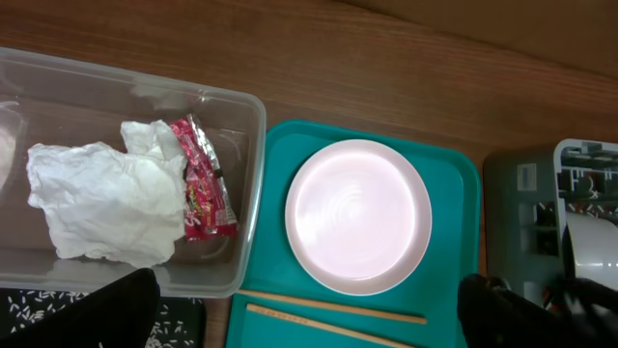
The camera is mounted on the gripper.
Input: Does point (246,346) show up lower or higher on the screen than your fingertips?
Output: Lower.
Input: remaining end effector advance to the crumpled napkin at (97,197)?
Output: Roughly 8.3 inches.
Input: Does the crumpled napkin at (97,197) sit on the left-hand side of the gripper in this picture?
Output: Yep.
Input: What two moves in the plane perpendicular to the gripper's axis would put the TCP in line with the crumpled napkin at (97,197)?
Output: 8.8 inches left, then 3.7 inches down.
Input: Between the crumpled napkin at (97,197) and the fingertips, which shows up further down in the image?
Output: The fingertips.
